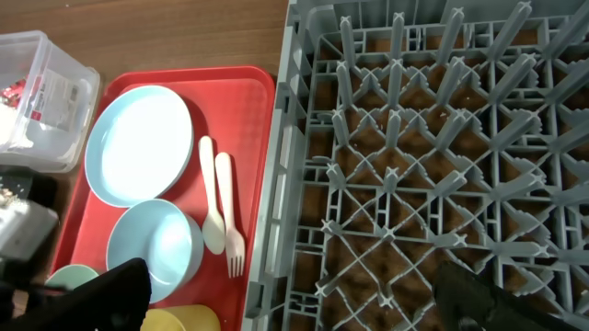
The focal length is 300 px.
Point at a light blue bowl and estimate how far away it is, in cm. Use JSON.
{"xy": [152, 248], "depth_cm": 39.2}
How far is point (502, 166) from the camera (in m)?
0.31
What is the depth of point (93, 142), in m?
0.45
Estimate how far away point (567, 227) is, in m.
0.28
